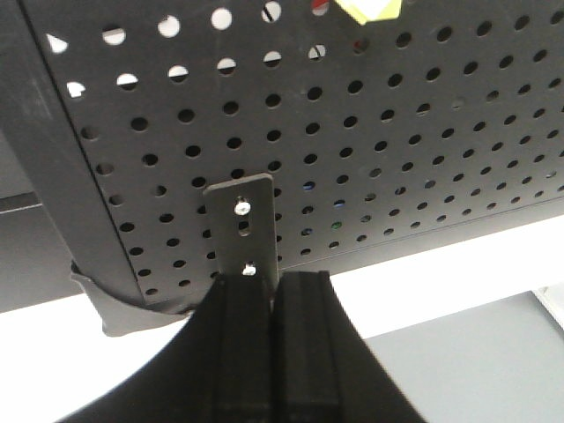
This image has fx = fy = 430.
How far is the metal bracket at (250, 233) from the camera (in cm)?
19.8
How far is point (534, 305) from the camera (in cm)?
120.5
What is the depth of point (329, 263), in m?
0.244
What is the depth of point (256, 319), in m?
0.091
